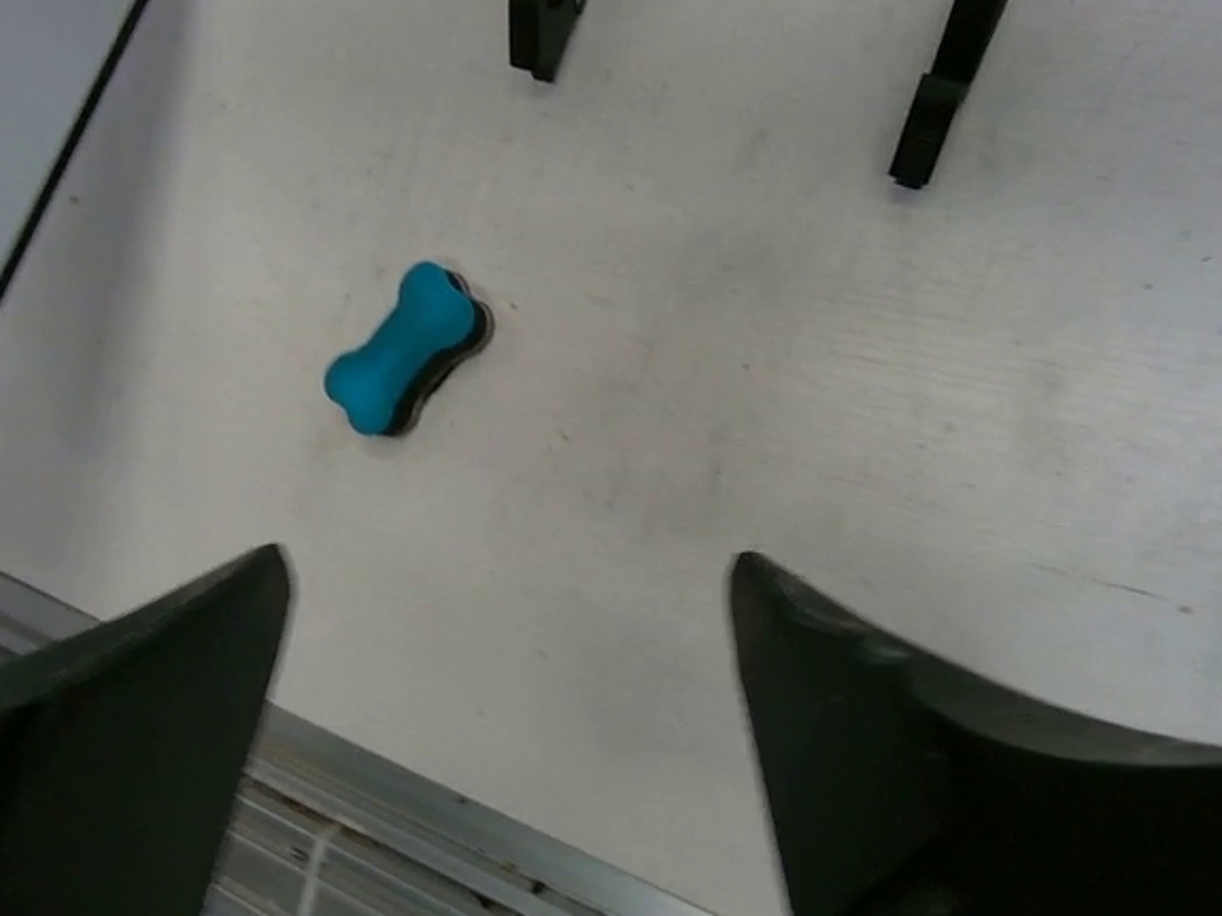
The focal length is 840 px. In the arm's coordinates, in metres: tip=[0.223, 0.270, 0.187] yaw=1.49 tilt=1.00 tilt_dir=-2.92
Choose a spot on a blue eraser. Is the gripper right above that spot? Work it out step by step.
Blue eraser: pixel (436, 328)
Going straight down, the gripper lands at: (725, 545)
Offset right in the picture ≈ -0.107 m
Offset up in the picture ≈ 0.084 m
Picture right, in the arm's axes = (cos(yaw), sin(yaw)) = (cos(1.49), sin(1.49)) = (0.081, 0.997)
Picture up, in the arm's axes = (-sin(yaw), cos(yaw)) = (-0.997, 0.081)
Move = offset right × picture right + offset up × picture up = -0.107 × (0.081, 0.997) + 0.084 × (-0.997, 0.081) = (-0.092, -0.100) m
New position = tip + move = (0.223, 0.270) + (-0.092, -0.100) = (0.131, 0.170) m
Length of the move = √((-0.092)² + (-0.100)²) = 0.136 m
Lined up (within 0.02 m)? 0.136 ≥ 0.02, so no
